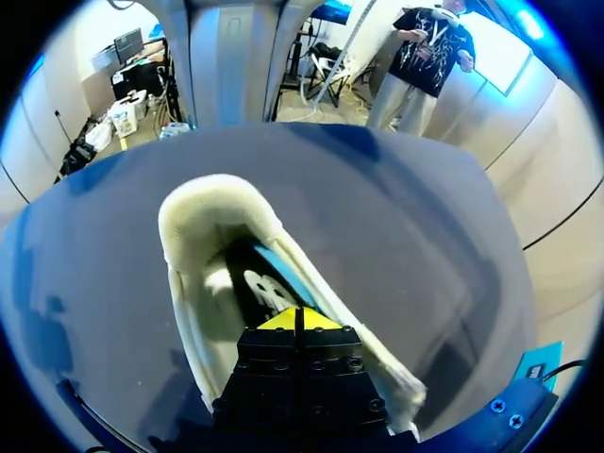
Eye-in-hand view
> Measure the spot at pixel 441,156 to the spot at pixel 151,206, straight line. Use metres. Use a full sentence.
Measured point to point, the spot at pixel 441,156 and the spot at pixel 151,206 are 0.557m apart.
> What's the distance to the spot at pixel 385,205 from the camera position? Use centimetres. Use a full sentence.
The range from the camera to the spot at pixel 385,205 is 24.2cm.
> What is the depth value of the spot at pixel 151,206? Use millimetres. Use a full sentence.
Along the camera's viewing axis, the spot at pixel 151,206 is 177mm out.
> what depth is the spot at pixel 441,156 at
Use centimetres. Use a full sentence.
The spot at pixel 441,156 has a depth from the camera of 36.5cm.
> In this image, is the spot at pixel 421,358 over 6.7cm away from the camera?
yes
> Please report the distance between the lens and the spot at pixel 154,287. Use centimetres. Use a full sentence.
The spot at pixel 154,287 appears at a camera distance of 14.3cm.
